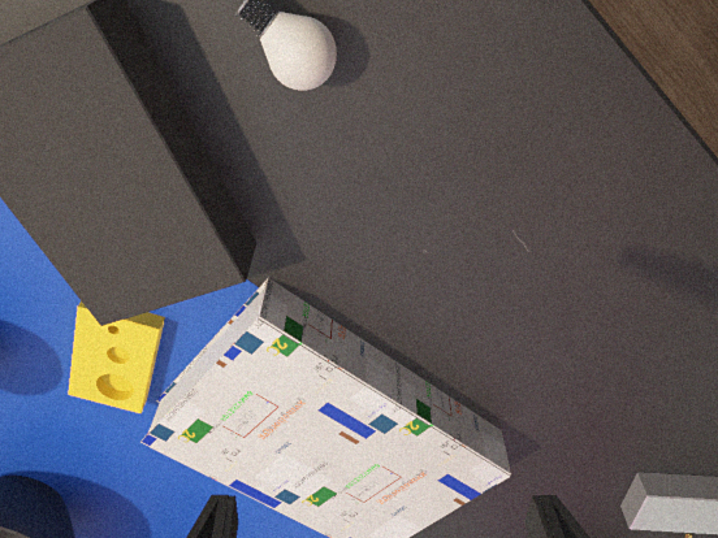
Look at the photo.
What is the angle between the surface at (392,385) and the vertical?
0°
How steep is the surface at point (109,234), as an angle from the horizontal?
0°
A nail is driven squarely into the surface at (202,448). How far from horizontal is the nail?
90°
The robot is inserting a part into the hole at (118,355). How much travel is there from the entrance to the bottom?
0.5 centimetres
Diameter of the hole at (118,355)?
1.3 centimetres
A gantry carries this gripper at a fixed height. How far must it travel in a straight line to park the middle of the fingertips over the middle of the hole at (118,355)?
17.7 centimetres
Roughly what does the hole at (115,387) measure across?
2.1 centimetres
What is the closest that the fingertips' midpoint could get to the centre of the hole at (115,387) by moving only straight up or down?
19.9 centimetres
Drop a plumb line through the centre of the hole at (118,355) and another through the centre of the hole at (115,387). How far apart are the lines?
2.6 centimetres
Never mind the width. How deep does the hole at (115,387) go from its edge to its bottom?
0.8 centimetres
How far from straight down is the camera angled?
34°
